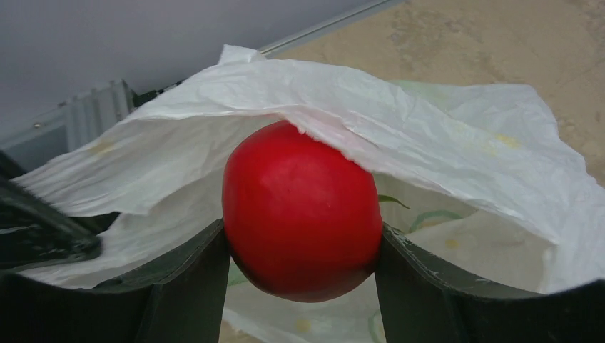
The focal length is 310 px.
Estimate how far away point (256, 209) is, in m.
0.109
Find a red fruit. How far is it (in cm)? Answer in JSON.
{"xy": [301, 211], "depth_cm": 10.7}
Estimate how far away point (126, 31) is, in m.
0.409
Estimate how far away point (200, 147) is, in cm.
16.3
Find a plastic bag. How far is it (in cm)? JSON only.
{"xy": [145, 168], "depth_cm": 15.6}
